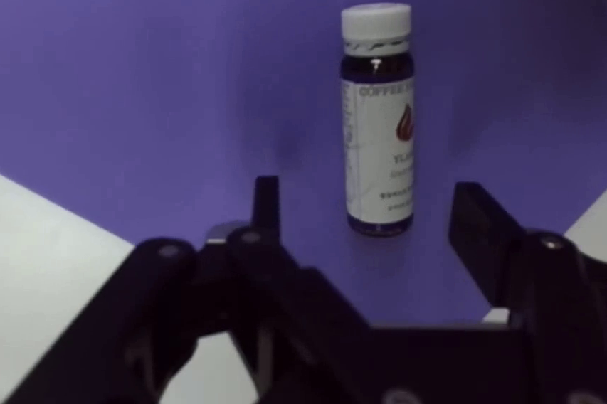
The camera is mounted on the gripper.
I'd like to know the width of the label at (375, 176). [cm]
about 2.3 cm
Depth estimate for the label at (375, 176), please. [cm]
about 18.1 cm
